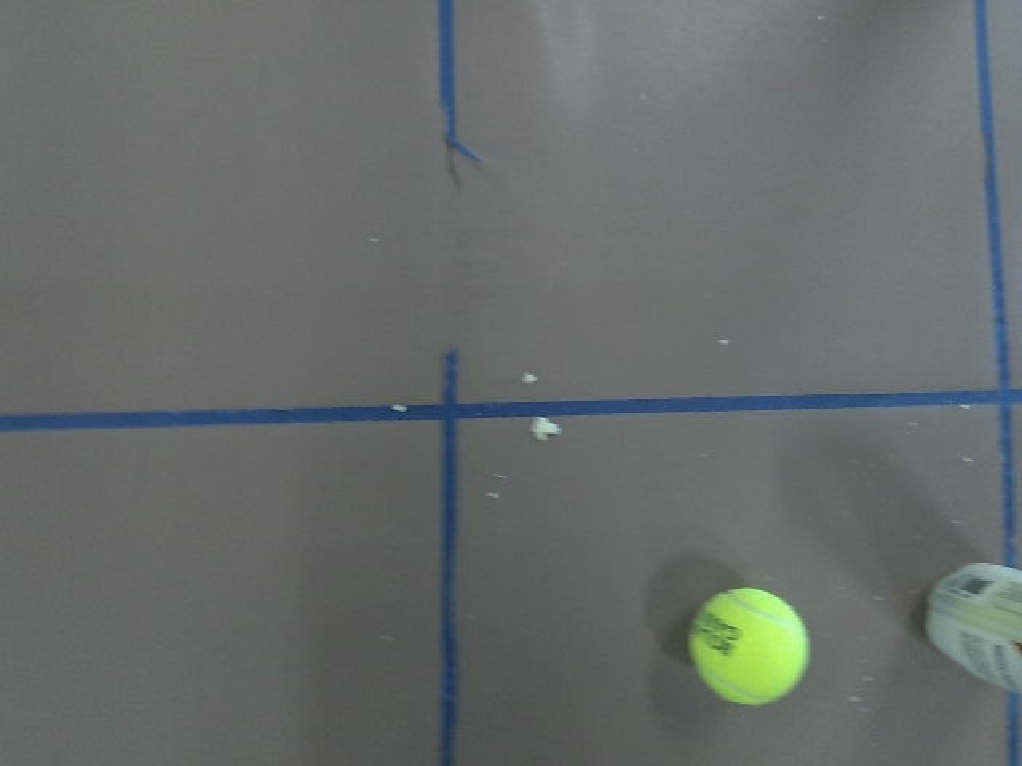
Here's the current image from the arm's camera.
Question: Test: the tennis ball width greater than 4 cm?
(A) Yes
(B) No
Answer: A

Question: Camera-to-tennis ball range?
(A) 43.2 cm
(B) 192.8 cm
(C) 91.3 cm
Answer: A

